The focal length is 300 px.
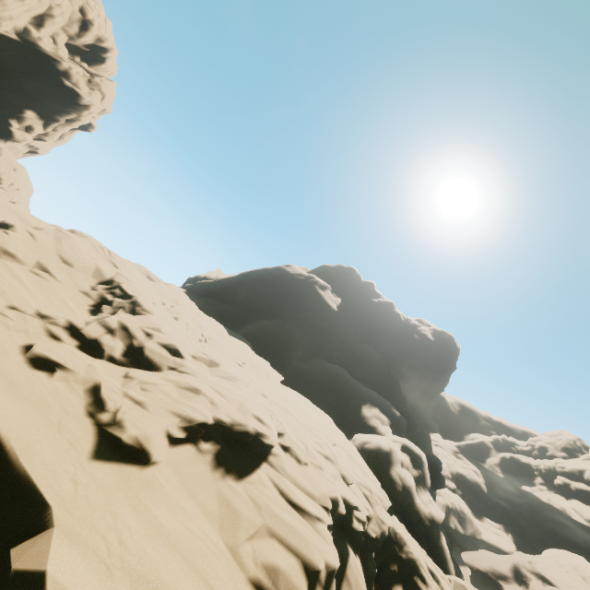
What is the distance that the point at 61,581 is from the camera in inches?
167

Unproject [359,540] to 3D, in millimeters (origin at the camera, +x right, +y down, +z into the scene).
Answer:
(2822, 10820, 12992)

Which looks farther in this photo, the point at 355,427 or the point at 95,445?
the point at 355,427

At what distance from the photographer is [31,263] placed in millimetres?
11664

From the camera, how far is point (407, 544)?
16.2 m

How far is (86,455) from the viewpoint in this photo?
6.44 metres

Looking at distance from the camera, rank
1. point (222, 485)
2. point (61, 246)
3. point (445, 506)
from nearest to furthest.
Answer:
point (222, 485) < point (61, 246) < point (445, 506)

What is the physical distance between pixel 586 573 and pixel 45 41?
298 feet

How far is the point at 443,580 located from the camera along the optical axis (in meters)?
16.7

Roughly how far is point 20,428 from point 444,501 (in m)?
55.1

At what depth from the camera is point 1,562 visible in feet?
14.3

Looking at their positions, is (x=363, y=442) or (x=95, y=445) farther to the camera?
(x=363, y=442)

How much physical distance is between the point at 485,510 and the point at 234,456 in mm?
65574

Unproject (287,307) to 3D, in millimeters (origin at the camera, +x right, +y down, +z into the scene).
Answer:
(-1223, 1942, 46031)

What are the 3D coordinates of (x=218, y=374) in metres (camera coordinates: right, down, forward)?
(-3.49, 3.61, 13.37)

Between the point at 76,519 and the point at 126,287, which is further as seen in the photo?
the point at 126,287

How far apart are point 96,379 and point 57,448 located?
9.43ft

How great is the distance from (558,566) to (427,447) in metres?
16.4

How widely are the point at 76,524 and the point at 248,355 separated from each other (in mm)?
20410

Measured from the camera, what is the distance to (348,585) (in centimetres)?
1016

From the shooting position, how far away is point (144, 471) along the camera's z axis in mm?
6996

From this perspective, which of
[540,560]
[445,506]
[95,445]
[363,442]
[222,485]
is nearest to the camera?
[95,445]

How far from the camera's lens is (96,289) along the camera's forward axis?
13.5m
